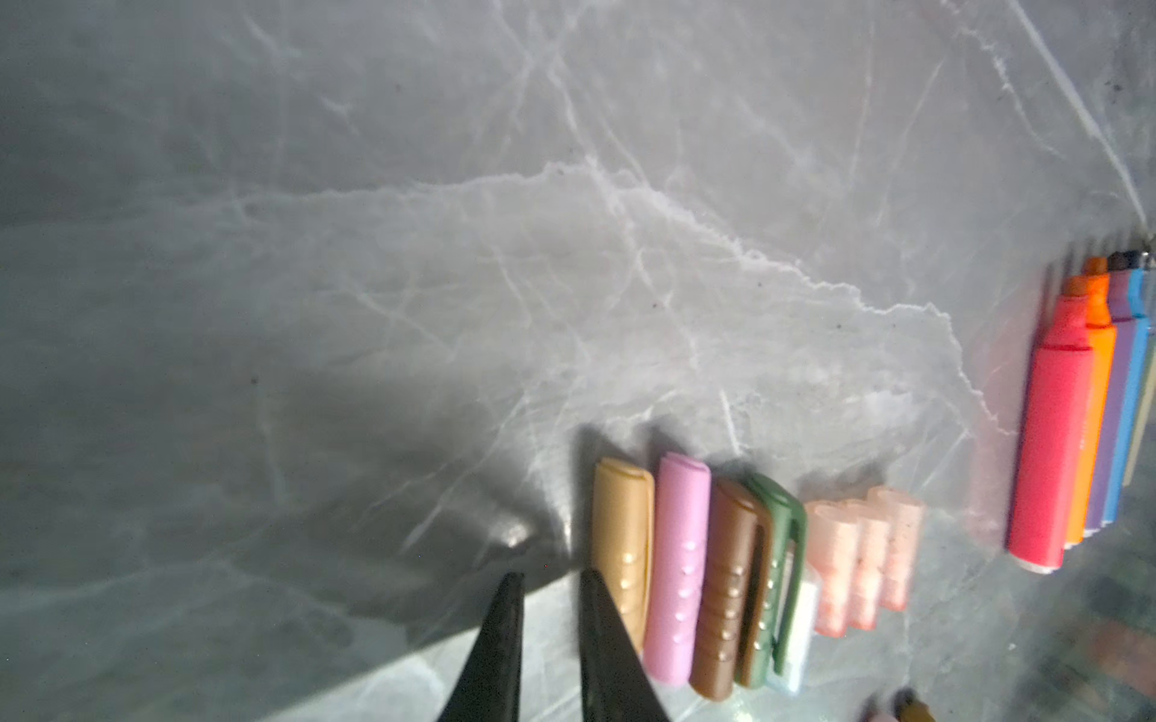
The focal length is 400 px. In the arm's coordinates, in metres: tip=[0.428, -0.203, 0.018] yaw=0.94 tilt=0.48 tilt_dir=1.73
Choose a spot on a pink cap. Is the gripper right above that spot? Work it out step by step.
Pink cap: at (684, 475)
Where the gripper would land: (551, 599)
Error right in the picture ≈ 0.032 m
Error up in the picture ≈ 0.026 m
Picture right, in the arm's axes = (cos(yaw), sin(yaw)) = (cos(0.94), sin(0.94)) = (0.590, 0.808)
Picture up, in the arm's axes = (-sin(yaw), cos(yaw)) = (-0.808, 0.590)
Move = error right * picture right + error up * picture up = 0.032 * (0.590, 0.808) + 0.026 * (-0.808, 0.590) = (-0.002, 0.041) m
New position = tip + move = (0.428, -0.203) + (-0.002, 0.041) = (0.426, -0.162) m
Length of the move = sqrt((-0.002)^2 + 0.041^2) = 0.041 m
Lined up (within 0.02 m)? 0.041 >= 0.02, so no
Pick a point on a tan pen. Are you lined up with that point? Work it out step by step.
Tan pen: at (624, 485)
Where the gripper would land: (551, 599)
Error right in the picture ≈ 0.016 m
Error up in the picture ≈ 0.026 m
Picture right, in the arm's axes = (cos(yaw), sin(yaw)) = (cos(0.94), sin(0.94)) = (0.590, 0.808)
Picture up, in the arm's axes = (-sin(yaw), cos(yaw)) = (-0.808, 0.590)
Move = error right * picture right + error up * picture up = 0.016 * (0.590, 0.808) + 0.026 * (-0.808, 0.590) = (-0.012, 0.028) m
New position = tip + move = (0.428, -0.203) + (-0.012, 0.028) = (0.416, -0.175) m
Length of the move = sqrt((-0.012)^2 + 0.028^2) = 0.030 m
Lined up (within 0.02 m)? 0.030 >= 0.02, so no
